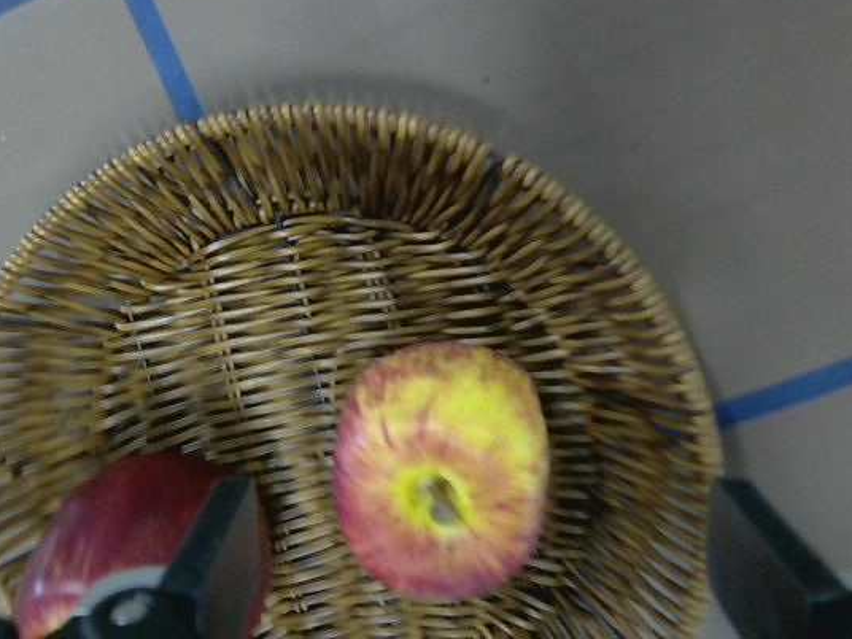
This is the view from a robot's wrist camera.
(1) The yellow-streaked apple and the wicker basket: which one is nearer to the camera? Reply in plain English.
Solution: The yellow-streaked apple, it seems.
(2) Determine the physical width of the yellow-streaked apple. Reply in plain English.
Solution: It's about 0.065 metres across.
